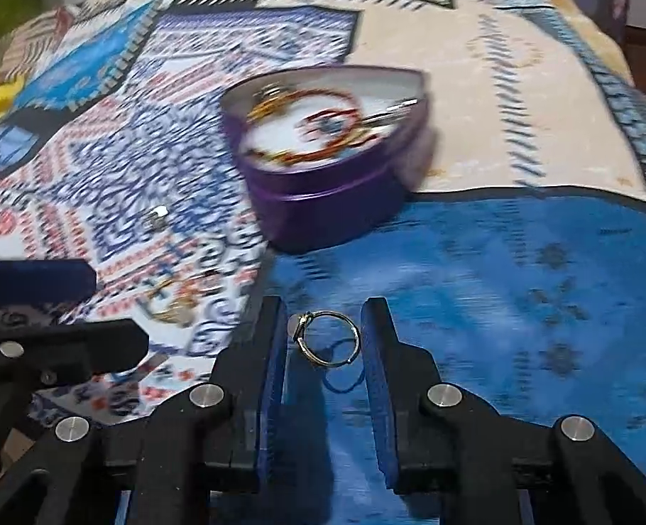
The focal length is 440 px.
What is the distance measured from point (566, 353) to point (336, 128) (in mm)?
129

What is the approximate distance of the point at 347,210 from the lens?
15.7 centimetres

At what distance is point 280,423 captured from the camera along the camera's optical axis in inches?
5.01

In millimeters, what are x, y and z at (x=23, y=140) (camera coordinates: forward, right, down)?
(222, -189, -71)

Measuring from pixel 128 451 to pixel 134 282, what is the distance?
0.114 meters

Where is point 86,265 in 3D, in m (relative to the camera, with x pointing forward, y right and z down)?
(0.159, -0.094, 0.004)

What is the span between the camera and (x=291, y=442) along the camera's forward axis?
123 mm

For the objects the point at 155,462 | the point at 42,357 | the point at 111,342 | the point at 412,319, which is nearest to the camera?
the point at 155,462

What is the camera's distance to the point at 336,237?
164 mm

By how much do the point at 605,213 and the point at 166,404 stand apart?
168mm

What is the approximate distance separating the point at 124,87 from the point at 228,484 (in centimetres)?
30.3

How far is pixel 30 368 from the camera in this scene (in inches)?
3.69

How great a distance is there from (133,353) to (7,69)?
1147 millimetres

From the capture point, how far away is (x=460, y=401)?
81 millimetres

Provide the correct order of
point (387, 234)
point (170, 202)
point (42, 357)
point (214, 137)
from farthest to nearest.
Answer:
1. point (214, 137)
2. point (170, 202)
3. point (387, 234)
4. point (42, 357)

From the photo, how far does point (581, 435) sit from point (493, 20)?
32.7 cm

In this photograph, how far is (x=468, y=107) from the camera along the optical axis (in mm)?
215

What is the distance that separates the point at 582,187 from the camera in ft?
0.532

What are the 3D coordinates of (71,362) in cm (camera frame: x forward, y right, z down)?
(10.4, -6.8, 2.9)

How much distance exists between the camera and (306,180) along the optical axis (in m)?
0.146

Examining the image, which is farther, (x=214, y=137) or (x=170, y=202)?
(x=214, y=137)

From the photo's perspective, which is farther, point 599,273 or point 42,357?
point 599,273

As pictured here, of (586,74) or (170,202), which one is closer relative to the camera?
(170,202)
